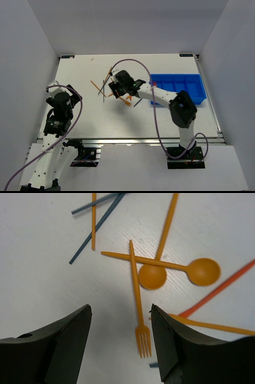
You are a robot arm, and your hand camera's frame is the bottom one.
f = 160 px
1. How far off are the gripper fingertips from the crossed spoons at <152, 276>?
Roughly 101 mm.
